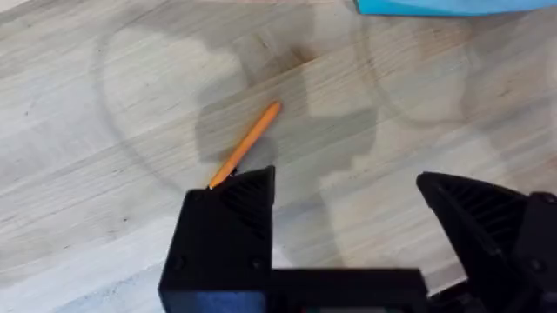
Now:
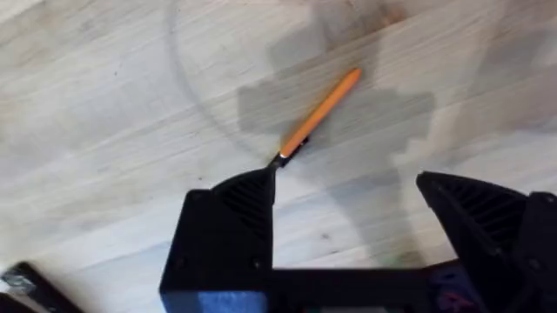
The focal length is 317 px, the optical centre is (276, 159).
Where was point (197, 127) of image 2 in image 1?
[120, 165]
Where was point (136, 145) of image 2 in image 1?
[50, 189]
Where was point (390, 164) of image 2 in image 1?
[316, 189]
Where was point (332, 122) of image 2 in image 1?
[258, 152]
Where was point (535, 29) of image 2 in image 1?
[414, 68]
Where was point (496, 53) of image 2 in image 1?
[389, 87]
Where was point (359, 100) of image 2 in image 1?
[281, 131]
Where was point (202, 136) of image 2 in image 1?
[126, 174]
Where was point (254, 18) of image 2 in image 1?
[177, 58]
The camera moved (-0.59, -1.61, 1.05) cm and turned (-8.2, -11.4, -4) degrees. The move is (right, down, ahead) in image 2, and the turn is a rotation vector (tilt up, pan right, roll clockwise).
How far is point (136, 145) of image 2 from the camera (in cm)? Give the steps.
Match in image 1: (50, 189)
Lens distortion: small
With the camera's turn undone = (50, 189) rotated by (8.2, 11.4, 4) degrees = (134, 131)
Parallax in y = 131 - 145 = -14 px
Pixels from centre = 131 - 159 = -28 px
Depth = (focal length * move down - pixels from centre * move ahead) / parallax = (317 * (-1.61) - (-28) * 1.05) / (-14) = (-510.37 - (-29.4)) / (-14) = -480.97 / (-14) = 34.4 cm
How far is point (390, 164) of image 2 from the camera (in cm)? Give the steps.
Match in image 1: (316, 189)
Lens distortion: small
With the camera's turn undone = (316, 189) rotated by (8.2, 11.4, 4) degrees = (382, 149)
Parallax in y = 149 - 164 = -15 px
Pixels from centre = 149 - 159 = -10 px
Depth = (focal length * move down - pixels from centre * move ahead) / parallax = (317 * (-1.61) - (-10) * 1.05) / (-15) = (-510.37 - (-10.5)) / (-15) = -499.87 / (-15) = 33.3 cm
